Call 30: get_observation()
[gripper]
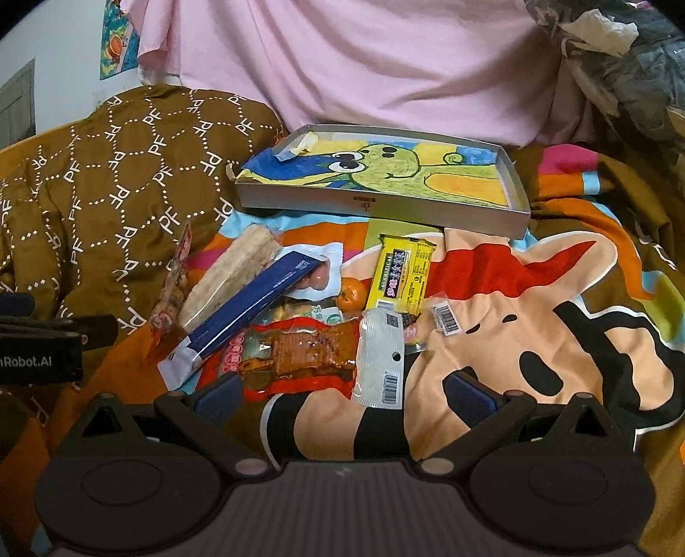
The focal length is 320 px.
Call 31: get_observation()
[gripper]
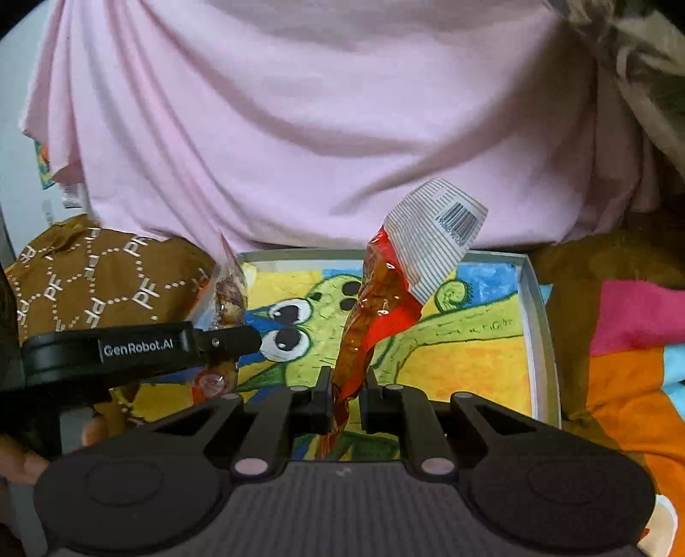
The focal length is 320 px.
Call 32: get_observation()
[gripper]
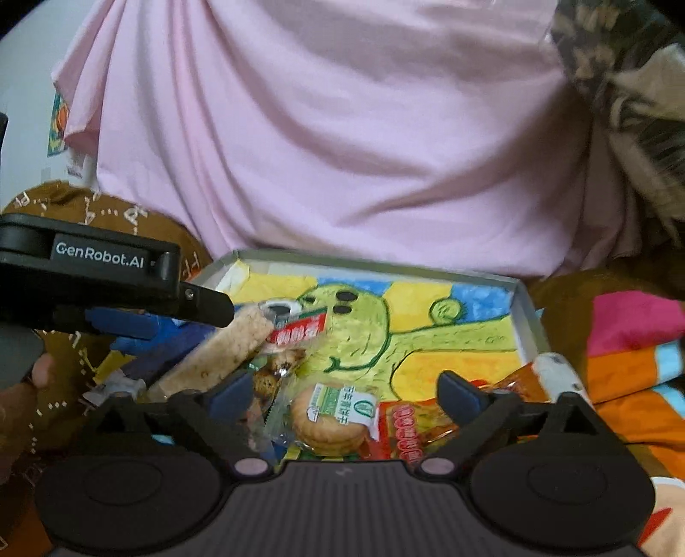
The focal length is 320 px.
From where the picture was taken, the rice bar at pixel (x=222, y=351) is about 22.3 cm away.
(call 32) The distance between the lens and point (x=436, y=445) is 16.6 cm.
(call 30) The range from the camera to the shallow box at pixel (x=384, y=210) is 33.4 cm.
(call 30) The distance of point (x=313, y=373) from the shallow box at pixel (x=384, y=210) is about 19.8 cm.
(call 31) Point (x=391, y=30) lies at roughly 26.5 cm from the camera.
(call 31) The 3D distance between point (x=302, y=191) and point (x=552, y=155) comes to 30.3 cm.
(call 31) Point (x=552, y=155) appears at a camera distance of 28.7 cm.
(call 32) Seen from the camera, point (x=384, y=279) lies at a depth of 35.6 cm.
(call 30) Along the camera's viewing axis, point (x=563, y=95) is 40.8 cm out.
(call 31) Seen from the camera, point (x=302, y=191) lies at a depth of 34.9 cm.
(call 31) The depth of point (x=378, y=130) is 30.3 cm.
